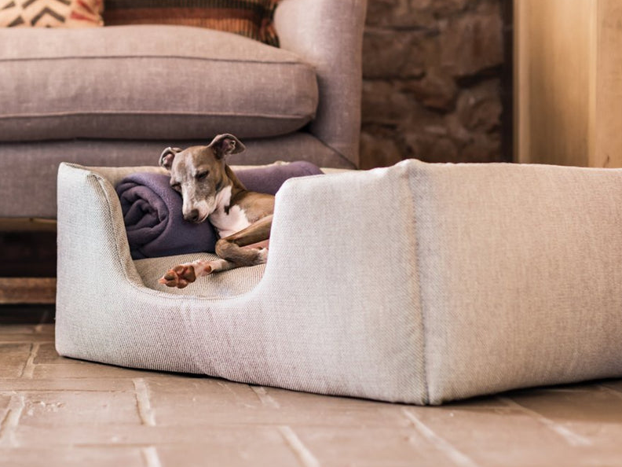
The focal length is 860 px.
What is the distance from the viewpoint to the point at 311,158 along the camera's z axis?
2208 millimetres

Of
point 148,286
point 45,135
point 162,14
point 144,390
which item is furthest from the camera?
point 162,14

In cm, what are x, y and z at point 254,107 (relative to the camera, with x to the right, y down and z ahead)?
(-14, -31, 212)

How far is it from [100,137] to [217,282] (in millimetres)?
709

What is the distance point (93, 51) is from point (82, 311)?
0.71 meters

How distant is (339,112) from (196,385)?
1.02 metres

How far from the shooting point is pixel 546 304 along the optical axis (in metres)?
1.33

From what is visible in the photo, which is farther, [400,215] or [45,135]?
[45,135]

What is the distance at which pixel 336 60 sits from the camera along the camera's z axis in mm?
2271

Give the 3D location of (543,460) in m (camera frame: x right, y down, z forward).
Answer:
(0.27, 0.26, 0.98)

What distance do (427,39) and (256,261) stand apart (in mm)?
1640

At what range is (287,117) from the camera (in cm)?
214

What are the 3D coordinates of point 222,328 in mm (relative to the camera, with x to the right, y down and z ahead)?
(-149, 160, 1453)

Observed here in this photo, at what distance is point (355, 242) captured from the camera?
1.28 meters

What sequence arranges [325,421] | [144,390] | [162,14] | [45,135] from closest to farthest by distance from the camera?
[325,421] → [144,390] → [45,135] → [162,14]

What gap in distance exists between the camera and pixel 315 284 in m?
1.33

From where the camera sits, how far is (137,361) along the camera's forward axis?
5.25 ft

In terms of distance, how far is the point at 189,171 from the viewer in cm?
181

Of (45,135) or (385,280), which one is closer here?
(385,280)

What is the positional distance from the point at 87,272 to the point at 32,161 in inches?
21.0

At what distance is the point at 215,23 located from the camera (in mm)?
2726

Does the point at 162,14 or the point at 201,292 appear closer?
the point at 201,292

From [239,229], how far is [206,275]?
0.27 meters
